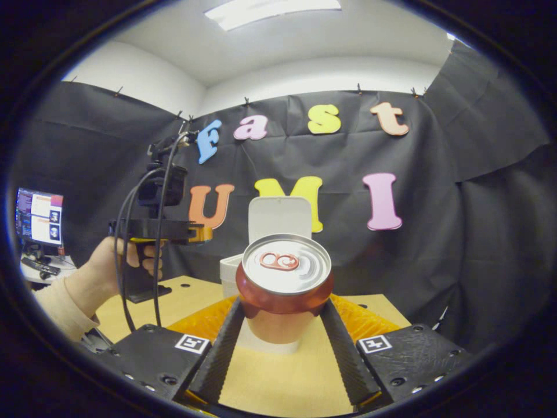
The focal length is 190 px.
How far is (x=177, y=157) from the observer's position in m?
1.20

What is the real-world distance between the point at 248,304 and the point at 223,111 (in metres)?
1.52

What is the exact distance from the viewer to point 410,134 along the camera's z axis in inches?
29.04

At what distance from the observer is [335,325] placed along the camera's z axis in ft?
0.28

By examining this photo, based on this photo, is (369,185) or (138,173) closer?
(369,185)

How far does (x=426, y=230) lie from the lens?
0.67m

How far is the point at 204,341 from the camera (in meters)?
0.06

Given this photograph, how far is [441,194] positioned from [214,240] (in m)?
1.25

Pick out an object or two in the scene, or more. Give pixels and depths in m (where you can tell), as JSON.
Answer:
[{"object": "red pop can", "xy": [285, 278], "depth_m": 0.096}, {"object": "monitor", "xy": [38, 216]}]

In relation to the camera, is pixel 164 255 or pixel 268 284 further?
pixel 164 255

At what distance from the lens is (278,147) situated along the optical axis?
99.8 centimetres

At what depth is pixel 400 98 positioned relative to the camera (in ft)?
2.55

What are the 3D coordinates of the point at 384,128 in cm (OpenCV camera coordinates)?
(57.1, -50.5, 80.0)

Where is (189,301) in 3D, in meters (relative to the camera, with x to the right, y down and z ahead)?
(-0.378, 0.435, 0.619)

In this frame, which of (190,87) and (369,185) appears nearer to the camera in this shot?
(369,185)

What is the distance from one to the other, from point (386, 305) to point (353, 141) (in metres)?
0.92

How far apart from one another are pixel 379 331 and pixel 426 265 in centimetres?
90.0

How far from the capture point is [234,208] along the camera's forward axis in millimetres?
991
